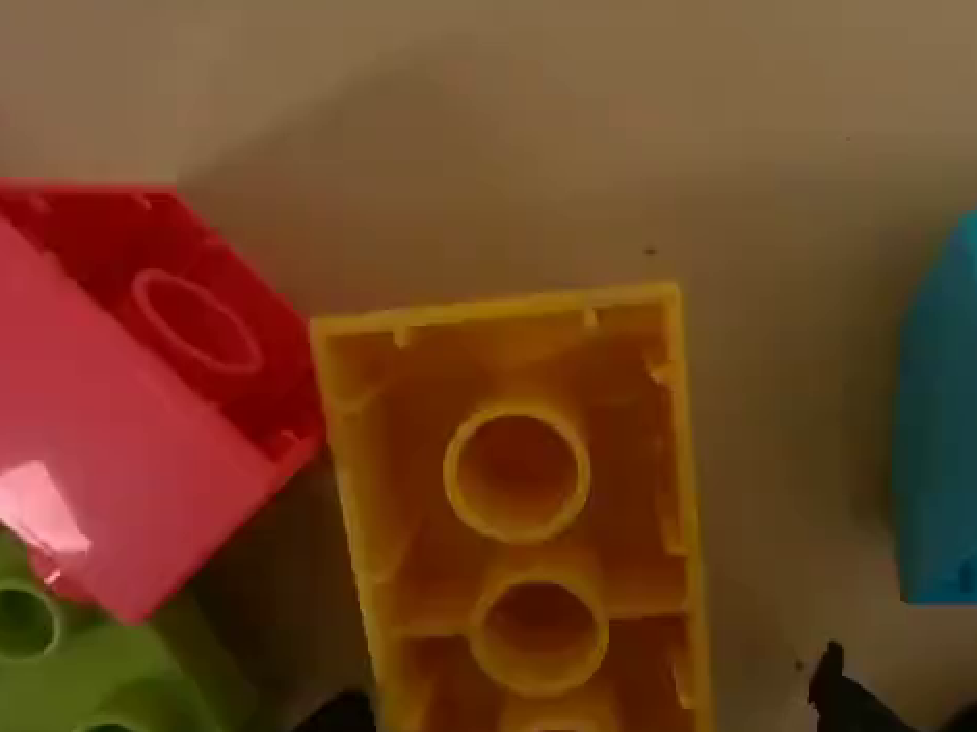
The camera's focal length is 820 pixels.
Assuming the lens faces south, is the orange block at (x=514, y=431) east or west of the red block at (x=115, y=394)?
Answer:
west
With the photo rotated by two full turns, is the orange block at (x=514, y=431) to the left or right of the red block at (x=115, y=394)?
Answer:
right
